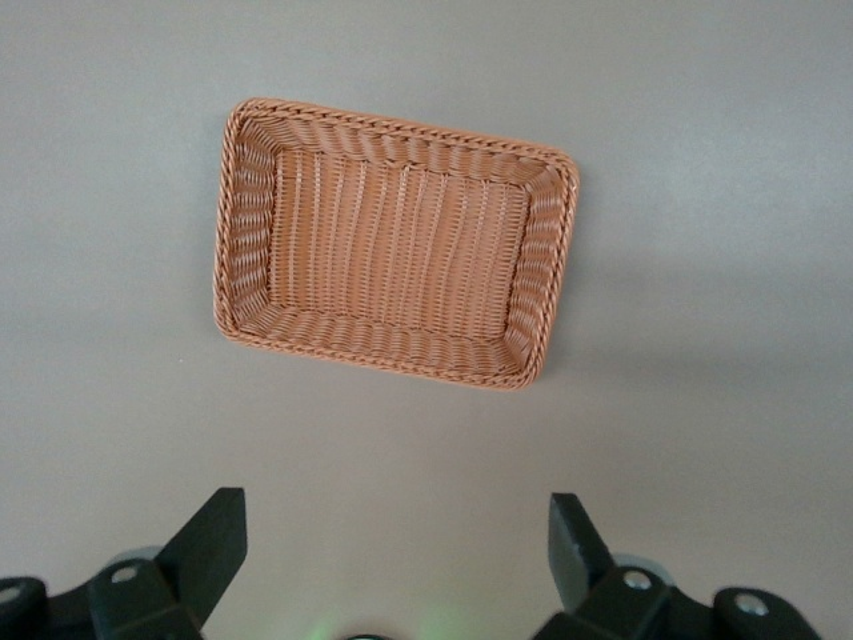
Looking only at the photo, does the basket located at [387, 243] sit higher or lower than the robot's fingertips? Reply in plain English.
The basket located at [387, 243] is higher in the photo.

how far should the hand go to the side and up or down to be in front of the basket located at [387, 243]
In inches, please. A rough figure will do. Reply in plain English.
Roughly 1 inch to the left and 5 inches up.

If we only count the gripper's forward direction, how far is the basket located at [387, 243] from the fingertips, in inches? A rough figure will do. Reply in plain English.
16 inches from the fingertips.

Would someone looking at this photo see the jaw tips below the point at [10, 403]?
Yes.

